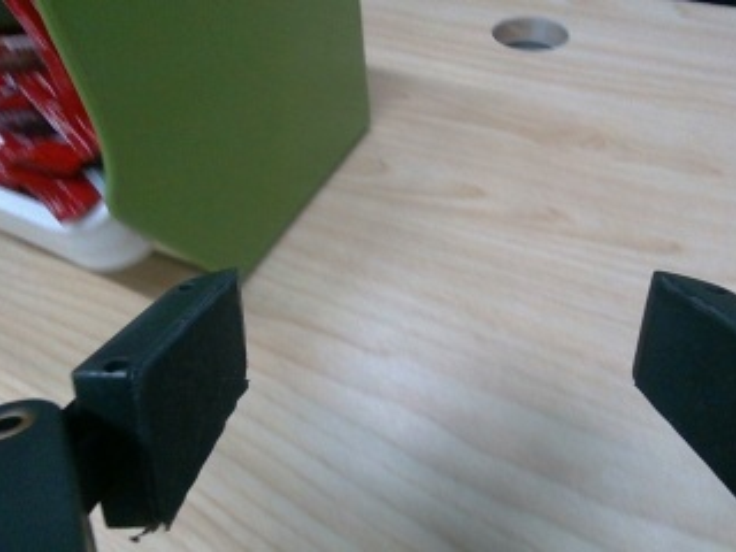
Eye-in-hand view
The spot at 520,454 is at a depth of 151 mm.
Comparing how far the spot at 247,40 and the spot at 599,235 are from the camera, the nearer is the spot at 247,40.
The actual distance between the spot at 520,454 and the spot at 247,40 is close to 157 mm.
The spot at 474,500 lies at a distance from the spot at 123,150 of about 137 mm.
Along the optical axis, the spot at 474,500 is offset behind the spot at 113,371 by 81 mm.
